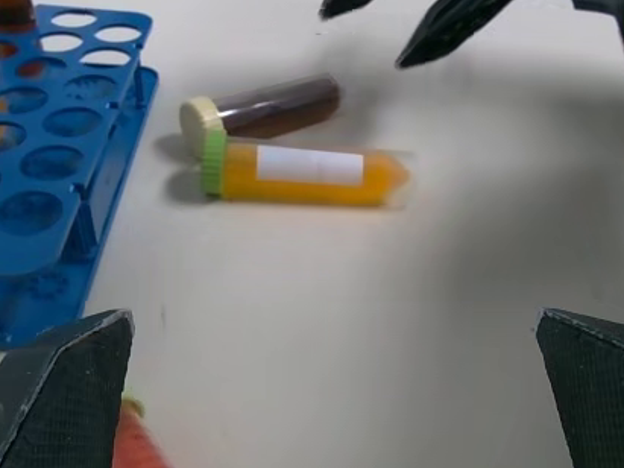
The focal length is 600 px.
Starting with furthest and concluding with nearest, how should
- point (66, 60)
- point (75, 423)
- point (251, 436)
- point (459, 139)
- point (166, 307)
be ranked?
point (459, 139) > point (66, 60) > point (166, 307) > point (251, 436) > point (75, 423)

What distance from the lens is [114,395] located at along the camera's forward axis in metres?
0.09

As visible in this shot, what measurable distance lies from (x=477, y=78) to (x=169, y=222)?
276mm

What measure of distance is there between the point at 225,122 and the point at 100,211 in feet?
0.33

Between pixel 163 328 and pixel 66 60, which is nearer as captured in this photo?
pixel 163 328

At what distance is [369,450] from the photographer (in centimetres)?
21.9

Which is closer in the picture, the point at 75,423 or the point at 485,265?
the point at 75,423

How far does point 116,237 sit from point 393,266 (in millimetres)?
140

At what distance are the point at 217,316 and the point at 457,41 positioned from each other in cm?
19.5

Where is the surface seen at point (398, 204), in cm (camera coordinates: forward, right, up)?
(33.8, 4.7, 1.6)

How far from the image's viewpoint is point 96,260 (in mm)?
276

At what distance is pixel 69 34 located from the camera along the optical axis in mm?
359

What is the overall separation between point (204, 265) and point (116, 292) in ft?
0.14

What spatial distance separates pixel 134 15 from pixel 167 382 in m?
0.25

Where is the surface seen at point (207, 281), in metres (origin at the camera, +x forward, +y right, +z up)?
(0.279, -0.050, -0.023)

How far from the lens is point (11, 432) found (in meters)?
0.06

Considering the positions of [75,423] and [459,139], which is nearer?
[75,423]

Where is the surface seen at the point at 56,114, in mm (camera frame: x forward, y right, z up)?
(296, -128, 60)

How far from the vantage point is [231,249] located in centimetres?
29.8

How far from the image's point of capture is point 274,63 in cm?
45.4

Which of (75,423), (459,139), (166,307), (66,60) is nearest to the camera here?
(75,423)

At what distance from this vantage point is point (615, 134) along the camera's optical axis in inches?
16.63

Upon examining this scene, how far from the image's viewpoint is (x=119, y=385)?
9.4 cm
